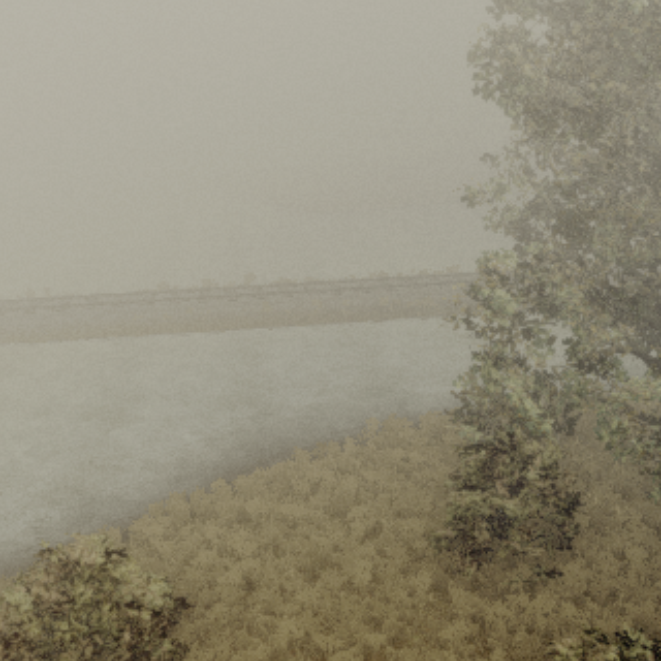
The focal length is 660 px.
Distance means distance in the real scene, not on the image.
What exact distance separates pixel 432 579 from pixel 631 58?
11767 mm

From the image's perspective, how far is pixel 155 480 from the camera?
19551 millimetres

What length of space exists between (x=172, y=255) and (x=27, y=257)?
1113 centimetres

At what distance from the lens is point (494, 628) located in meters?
14.0

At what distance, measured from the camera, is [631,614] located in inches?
549

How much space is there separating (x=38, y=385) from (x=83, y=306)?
24.1 ft

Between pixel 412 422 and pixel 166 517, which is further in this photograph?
pixel 412 422

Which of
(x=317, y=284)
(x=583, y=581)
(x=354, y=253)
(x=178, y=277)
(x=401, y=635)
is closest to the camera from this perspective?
(x=401, y=635)

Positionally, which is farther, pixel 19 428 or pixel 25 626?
pixel 19 428

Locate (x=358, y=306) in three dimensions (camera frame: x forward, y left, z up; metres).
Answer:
(33.48, -1.37, 1.34)

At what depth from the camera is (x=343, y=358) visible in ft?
93.2

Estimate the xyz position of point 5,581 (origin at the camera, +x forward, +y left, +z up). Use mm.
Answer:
(14779, 7052, -5338)

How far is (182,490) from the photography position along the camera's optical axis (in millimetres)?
18978

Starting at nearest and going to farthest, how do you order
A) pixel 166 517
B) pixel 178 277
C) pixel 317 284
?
pixel 166 517, pixel 317 284, pixel 178 277

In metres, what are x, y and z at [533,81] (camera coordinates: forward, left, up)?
(13.55, -4.28, 5.28)

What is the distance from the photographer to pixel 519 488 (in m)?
15.1

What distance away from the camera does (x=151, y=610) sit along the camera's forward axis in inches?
482

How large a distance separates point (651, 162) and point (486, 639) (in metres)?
11.8

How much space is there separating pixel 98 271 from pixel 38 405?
68.5 ft

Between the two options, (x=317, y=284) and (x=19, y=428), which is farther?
(x=317, y=284)
